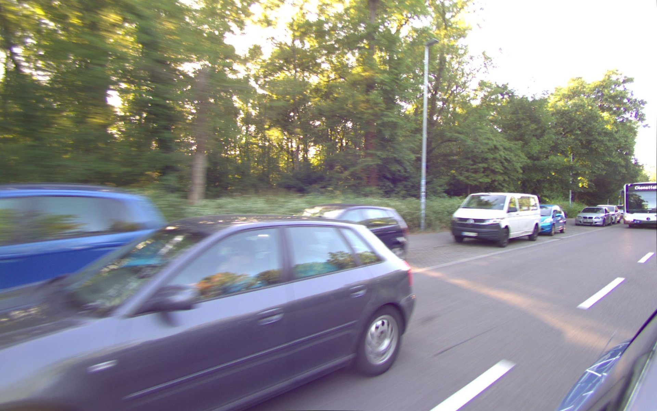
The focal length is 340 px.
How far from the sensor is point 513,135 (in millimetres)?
24585

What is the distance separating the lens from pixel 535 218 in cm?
1411

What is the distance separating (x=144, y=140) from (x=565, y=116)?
3116 centimetres

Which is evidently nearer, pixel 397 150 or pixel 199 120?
pixel 199 120

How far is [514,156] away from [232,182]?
18.7m

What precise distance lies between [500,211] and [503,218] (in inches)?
54.0

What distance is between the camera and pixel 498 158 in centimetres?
2239

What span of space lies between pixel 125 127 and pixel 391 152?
11719 millimetres

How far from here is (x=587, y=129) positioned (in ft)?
94.7

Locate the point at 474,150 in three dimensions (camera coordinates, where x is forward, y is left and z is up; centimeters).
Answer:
(2181, -963, 317)

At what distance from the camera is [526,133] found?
2446 cm

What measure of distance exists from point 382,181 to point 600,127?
71.0 ft

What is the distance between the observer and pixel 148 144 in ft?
39.7

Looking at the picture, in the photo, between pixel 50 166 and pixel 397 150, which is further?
pixel 397 150

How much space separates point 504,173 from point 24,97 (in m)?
24.7

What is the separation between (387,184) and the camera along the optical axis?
19089 millimetres

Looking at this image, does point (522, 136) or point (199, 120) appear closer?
point (199, 120)

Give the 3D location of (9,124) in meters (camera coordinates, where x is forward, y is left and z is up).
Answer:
(10.04, 9.30, 2.18)

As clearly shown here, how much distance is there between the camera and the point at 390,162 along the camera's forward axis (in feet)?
59.4

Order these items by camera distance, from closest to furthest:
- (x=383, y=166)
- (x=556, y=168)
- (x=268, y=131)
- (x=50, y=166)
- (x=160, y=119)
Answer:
(x=50, y=166) → (x=160, y=119) → (x=383, y=166) → (x=268, y=131) → (x=556, y=168)

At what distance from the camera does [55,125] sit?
10363 millimetres

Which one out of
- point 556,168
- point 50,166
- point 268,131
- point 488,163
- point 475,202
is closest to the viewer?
point 50,166

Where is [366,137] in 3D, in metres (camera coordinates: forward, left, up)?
(18.51, -2.31, 3.38)
